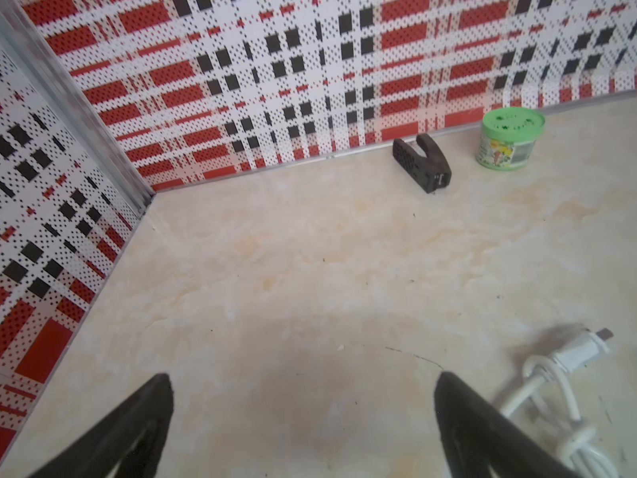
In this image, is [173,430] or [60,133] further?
[60,133]

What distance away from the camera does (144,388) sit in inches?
3.15

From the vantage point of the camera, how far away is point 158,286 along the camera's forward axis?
1.143ft

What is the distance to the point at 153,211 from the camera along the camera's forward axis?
0.466 metres

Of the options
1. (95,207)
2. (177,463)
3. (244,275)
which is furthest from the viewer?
(95,207)

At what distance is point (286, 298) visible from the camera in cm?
30.4

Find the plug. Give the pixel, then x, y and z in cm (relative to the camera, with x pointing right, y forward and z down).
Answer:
(581,351), at (19.7, 21.4, 7.9)

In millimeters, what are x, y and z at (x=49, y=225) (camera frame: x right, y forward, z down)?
(-389, 366, -18)

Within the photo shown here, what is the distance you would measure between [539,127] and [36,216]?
670mm

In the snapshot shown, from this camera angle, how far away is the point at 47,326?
13.60 inches

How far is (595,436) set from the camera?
0.635 ft

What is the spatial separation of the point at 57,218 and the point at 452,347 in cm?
53.5

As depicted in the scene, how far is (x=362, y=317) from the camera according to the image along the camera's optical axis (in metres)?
0.274

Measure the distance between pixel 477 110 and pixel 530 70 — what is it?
0.289 ft

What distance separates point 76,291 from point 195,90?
35.0cm

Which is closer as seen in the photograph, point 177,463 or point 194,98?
point 177,463

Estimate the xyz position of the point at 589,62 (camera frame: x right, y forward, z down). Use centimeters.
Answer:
(44.9, 46.7, -27.4)

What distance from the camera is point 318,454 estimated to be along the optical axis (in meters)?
0.207
